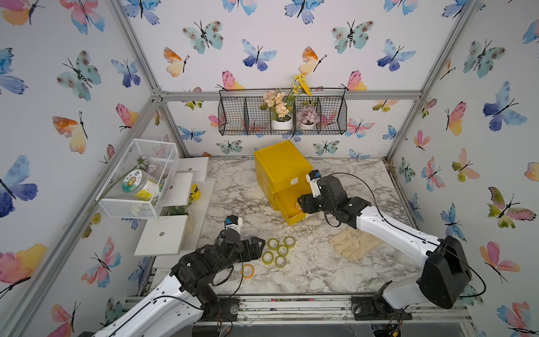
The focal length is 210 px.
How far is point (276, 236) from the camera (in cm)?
93.7
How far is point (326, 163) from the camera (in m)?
1.223
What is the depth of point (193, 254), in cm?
55.7
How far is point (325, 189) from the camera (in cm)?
63.9
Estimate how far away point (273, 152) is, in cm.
95.4
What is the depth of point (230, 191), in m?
1.087
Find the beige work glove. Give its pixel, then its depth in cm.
(353, 245), 90.0 cm
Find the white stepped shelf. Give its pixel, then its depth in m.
(195, 192), 0.997 m
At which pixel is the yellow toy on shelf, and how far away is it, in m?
(195, 191), 0.992 m
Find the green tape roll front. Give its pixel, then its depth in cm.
(280, 261), 86.4 cm
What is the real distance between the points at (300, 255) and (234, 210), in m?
0.376
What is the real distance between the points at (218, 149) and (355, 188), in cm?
79.6
